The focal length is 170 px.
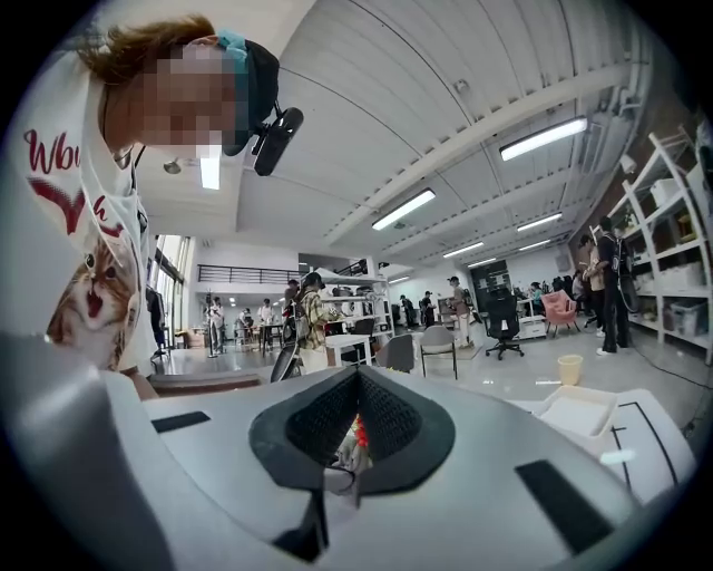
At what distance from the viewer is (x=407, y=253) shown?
5.06m

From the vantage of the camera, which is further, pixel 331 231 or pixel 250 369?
pixel 331 231

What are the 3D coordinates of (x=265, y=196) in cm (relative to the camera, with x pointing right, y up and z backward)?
(-147.3, 137.0, -226.2)

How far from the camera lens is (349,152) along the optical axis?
174.8cm

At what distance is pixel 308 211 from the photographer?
2.85 metres

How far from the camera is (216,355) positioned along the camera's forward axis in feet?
11.57

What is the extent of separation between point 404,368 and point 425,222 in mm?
3321

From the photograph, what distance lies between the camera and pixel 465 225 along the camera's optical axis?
387.0 centimetres

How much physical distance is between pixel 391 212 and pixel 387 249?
2312 millimetres

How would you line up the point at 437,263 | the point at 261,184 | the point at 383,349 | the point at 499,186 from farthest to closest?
1. the point at 437,263
2. the point at 499,186
3. the point at 261,184
4. the point at 383,349

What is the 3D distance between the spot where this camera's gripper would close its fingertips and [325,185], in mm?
2714

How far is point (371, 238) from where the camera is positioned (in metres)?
4.19

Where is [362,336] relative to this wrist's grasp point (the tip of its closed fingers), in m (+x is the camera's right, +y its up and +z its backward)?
(0.048, -0.737, -2.393)

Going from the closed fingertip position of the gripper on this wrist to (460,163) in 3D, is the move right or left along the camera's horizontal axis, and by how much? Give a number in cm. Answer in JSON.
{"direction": "right", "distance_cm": 148.2}

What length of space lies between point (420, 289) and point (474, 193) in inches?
113.08

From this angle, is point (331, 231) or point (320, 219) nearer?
point (320, 219)

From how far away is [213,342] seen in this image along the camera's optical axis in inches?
139.52

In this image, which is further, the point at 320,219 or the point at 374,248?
the point at 374,248

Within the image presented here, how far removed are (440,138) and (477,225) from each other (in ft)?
10.52

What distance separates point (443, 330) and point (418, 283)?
2.86 m

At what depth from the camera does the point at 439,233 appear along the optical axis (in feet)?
13.20

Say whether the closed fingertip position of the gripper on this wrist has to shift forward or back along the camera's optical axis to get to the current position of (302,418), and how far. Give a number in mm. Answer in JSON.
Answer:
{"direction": "back", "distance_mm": 51}

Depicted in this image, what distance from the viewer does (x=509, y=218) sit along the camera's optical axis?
343.9 cm

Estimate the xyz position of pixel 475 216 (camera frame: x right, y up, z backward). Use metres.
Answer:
(2.518, 1.477, -3.123)

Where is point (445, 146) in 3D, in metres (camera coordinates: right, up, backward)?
(1.048, 1.699, -1.601)

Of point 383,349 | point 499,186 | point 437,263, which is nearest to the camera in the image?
point 383,349

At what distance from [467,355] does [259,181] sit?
178.55 inches
